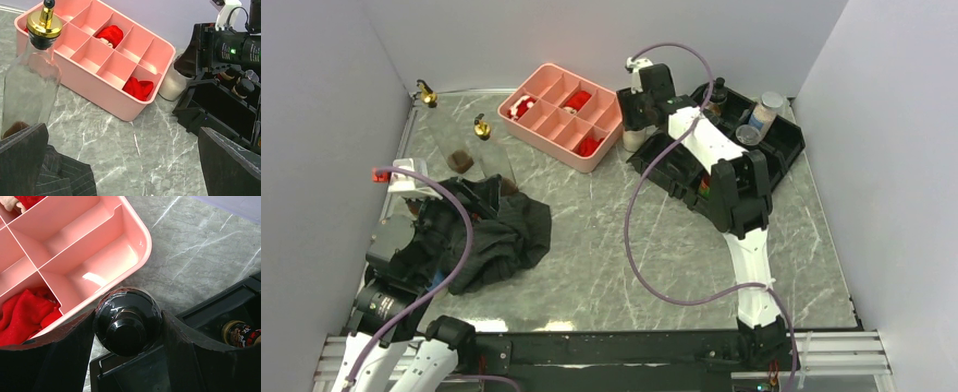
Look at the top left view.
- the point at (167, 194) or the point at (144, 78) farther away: The point at (144, 78).
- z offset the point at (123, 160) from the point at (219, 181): 15.9 inches.
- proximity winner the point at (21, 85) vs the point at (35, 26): The point at (35, 26).
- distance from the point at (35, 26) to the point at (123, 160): 12.8 inches.
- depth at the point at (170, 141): 23.2 inches.
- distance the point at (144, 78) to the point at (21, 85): 13.5 inches.
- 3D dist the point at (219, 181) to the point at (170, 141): 19.0 inches.
